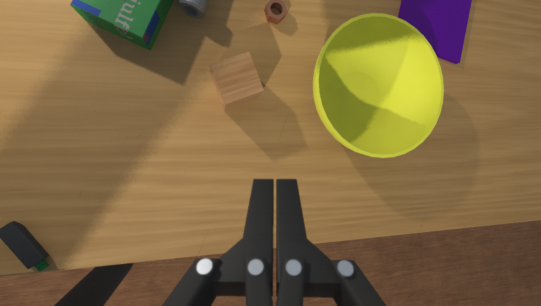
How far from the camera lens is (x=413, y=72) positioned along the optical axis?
269 millimetres

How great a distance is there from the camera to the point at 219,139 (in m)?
0.249

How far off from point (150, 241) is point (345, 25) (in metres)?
0.265

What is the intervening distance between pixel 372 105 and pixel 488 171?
0.181 meters

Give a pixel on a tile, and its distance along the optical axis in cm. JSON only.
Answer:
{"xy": [439, 24], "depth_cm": 29.8}

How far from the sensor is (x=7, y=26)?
0.700ft

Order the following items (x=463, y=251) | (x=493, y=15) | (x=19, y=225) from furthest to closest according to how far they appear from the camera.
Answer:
(x=463, y=251) → (x=493, y=15) → (x=19, y=225)

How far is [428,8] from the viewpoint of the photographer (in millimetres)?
295

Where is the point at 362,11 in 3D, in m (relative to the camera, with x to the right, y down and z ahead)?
(0.102, -0.158, 0.283)

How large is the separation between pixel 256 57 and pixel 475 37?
27.8 cm

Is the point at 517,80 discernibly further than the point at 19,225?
Yes

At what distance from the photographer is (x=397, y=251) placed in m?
1.102

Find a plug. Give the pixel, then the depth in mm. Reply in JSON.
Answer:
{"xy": [24, 245], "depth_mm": 208}

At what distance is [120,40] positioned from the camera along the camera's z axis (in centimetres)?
23.1

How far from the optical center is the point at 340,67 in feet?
0.891

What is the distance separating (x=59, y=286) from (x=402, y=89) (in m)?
1.124

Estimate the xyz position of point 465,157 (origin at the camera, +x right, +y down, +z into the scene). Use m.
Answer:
(0.238, 0.006, 0.311)

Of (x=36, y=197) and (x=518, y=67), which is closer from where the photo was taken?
(x=36, y=197)

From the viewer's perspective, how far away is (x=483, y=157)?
0.317 meters

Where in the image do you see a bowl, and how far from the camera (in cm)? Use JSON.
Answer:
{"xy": [378, 85], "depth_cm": 28.2}

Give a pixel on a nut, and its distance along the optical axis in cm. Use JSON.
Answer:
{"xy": [279, 7], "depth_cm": 25.8}
